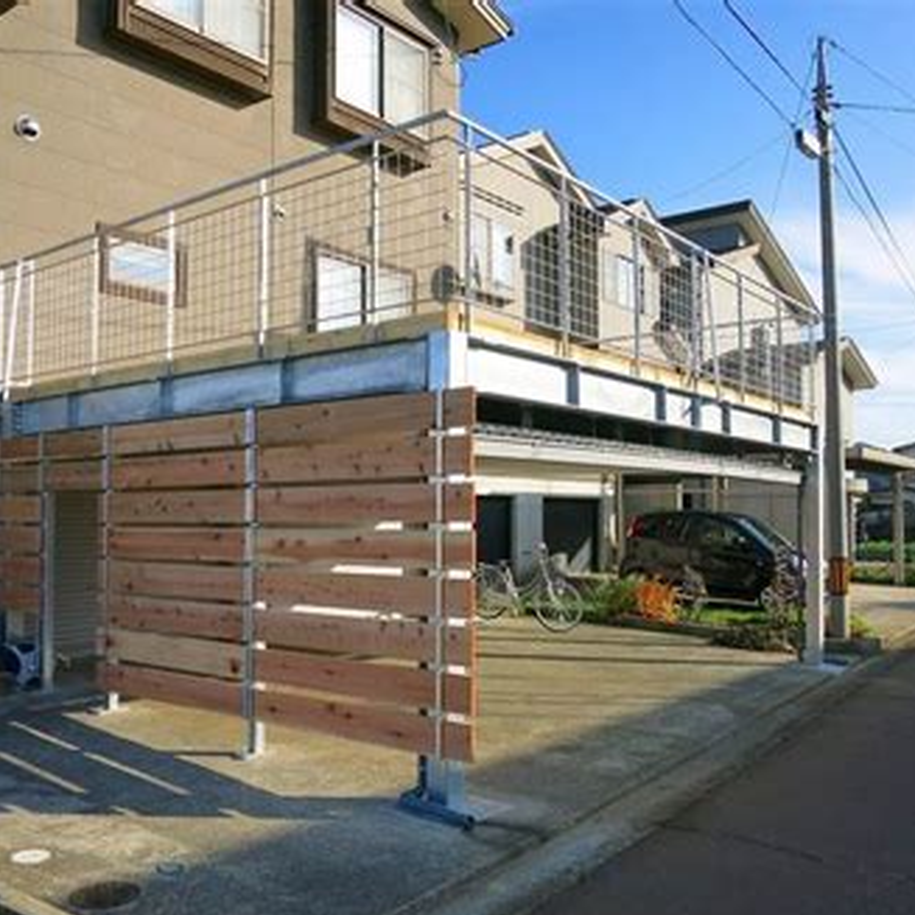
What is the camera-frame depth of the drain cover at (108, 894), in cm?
481.1
